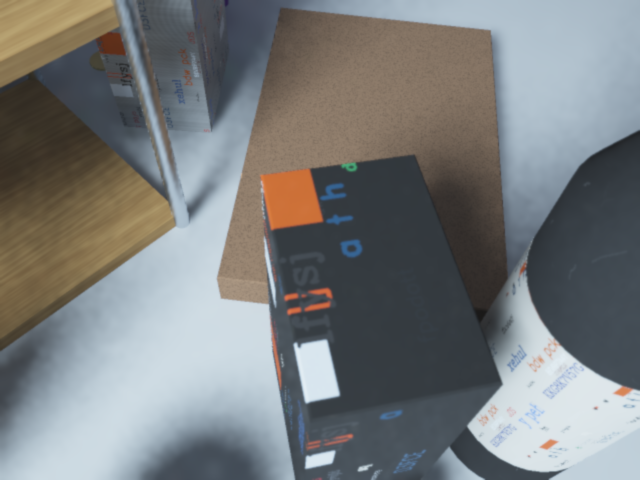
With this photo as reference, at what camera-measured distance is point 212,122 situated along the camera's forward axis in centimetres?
44.4

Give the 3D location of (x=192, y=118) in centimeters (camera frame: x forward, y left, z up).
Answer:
(43.1, 9.2, 8.7)

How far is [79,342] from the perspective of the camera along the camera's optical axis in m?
0.350

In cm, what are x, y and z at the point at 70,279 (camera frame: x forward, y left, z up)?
(36.1, 15.0, -2.4)

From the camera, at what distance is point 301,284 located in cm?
19.4

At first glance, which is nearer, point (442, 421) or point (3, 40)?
point (442, 421)

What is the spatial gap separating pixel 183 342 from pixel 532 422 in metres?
0.200

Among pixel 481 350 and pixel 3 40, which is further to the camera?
pixel 3 40

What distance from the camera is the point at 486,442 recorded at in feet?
0.932

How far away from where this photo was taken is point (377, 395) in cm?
17.5

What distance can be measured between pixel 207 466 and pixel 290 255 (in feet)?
0.559

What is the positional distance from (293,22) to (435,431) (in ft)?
1.185

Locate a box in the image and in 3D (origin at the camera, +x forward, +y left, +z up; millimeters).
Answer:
(369, 322), at (187, -15, -26)

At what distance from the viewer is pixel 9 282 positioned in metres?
0.358

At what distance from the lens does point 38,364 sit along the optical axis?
13.47 inches

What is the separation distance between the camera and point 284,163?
0.396m

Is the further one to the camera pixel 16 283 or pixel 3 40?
pixel 16 283

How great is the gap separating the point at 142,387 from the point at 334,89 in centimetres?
24.3
